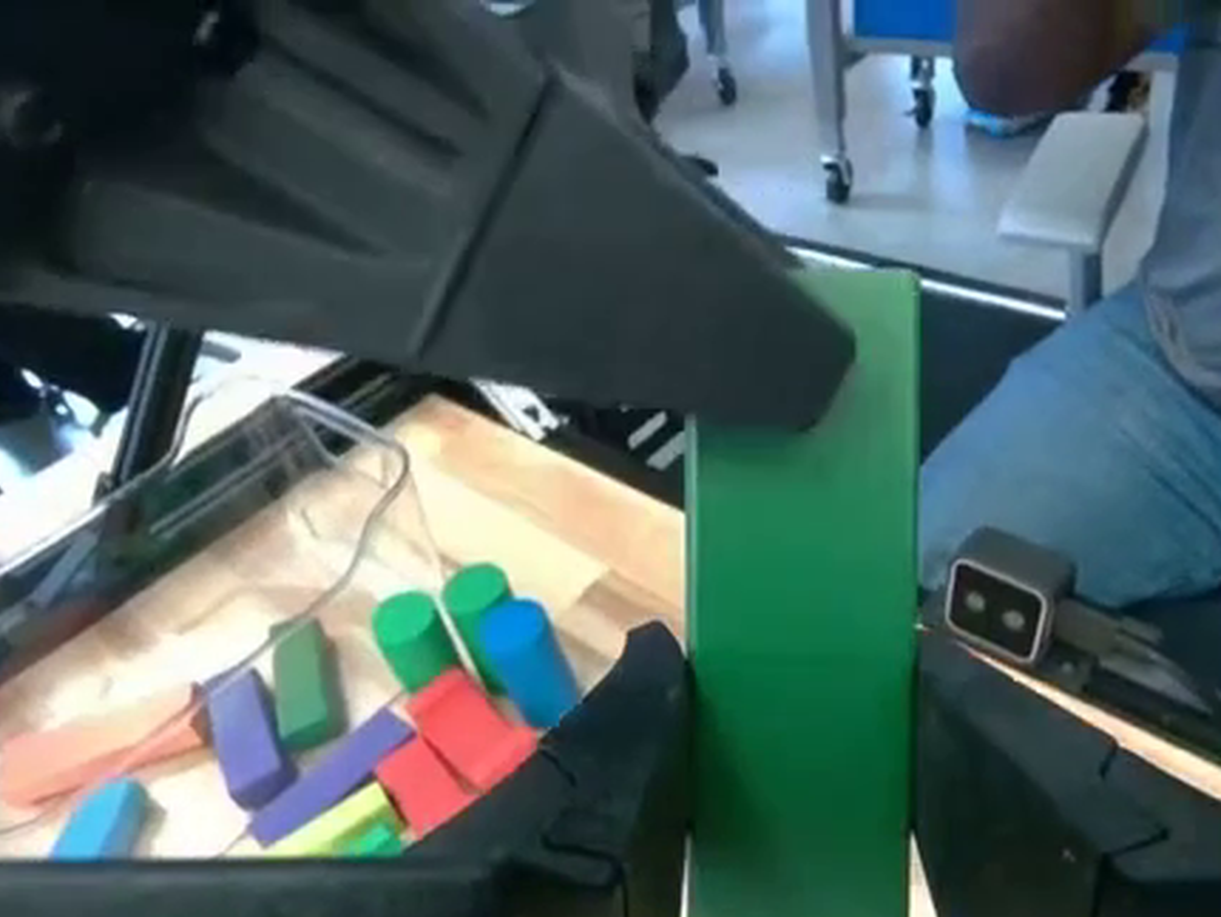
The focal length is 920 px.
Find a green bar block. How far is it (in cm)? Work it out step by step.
Position in the image: (799, 506)
Opposite edges: (688, 617), (912, 621)
Apparent span = sqrt((912 - 688)^2 + (621 - 617)^2) = 224 px
True span ≈ 2.4 cm
Distance from the camera = focal length * true span / apparent span = 920 * 2.4 / 224 = 9.9 cm
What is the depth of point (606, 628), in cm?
45.9
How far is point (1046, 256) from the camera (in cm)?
211.2
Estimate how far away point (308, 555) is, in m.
0.54
